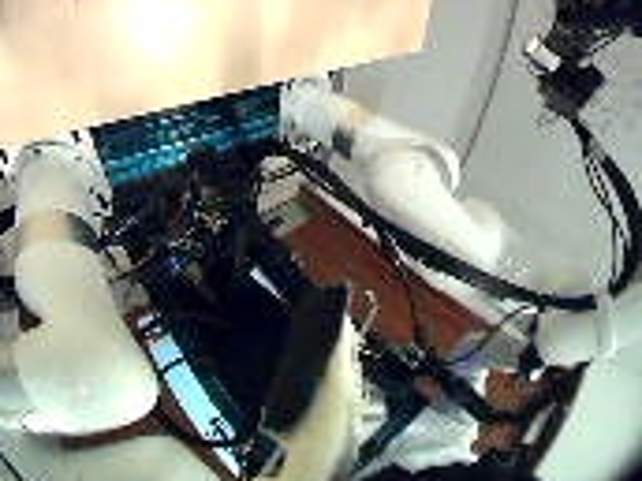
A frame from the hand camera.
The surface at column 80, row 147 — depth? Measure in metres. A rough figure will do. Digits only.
0.28
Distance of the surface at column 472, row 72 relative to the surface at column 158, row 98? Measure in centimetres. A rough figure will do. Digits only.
115
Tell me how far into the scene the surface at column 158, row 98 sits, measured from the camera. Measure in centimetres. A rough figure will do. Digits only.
28
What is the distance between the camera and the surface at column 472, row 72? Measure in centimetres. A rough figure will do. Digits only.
93
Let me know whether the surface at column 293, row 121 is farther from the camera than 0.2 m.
yes
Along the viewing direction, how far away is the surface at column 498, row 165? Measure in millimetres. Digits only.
1116
